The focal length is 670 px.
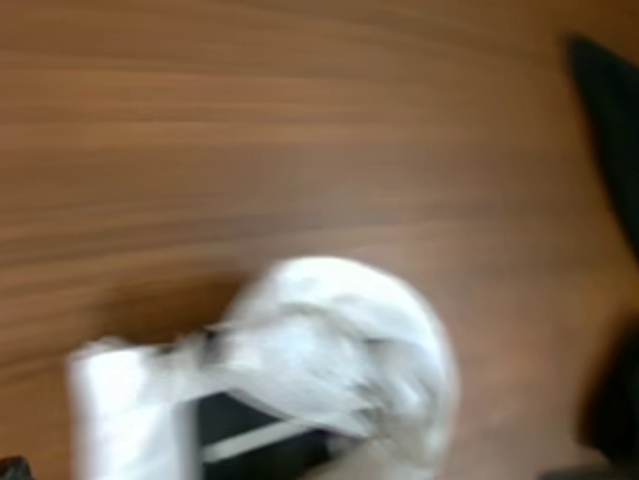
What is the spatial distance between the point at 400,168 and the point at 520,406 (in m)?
0.197

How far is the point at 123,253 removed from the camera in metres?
0.334

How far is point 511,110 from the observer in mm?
510

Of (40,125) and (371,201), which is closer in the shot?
(40,125)

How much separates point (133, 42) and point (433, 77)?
0.209 metres

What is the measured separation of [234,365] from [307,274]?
5.4 centimetres

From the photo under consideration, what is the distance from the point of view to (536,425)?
1.597 ft

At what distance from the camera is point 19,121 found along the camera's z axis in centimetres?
31.6

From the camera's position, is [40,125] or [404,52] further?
[404,52]

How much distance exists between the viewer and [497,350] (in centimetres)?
47.3

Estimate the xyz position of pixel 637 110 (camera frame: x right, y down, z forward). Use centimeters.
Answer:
(28.1, -11.4, 57.2)

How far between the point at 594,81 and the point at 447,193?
0.671ft

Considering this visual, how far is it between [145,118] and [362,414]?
18.4cm

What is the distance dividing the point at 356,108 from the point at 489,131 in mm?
122

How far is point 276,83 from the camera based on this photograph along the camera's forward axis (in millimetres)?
393

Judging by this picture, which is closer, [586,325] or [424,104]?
[424,104]

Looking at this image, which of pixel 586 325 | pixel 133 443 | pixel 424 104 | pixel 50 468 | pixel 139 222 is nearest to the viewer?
pixel 133 443

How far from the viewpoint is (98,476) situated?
0.913 ft

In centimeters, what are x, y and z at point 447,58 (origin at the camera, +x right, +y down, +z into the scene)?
(9.2, -12.9, 47.6)

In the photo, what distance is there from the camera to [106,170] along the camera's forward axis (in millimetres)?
334

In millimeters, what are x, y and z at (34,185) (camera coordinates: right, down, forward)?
(-129, -25, 316)

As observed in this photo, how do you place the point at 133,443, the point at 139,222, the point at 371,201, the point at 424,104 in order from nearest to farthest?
the point at 133,443, the point at 139,222, the point at 371,201, the point at 424,104

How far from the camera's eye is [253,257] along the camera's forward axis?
0.373 meters
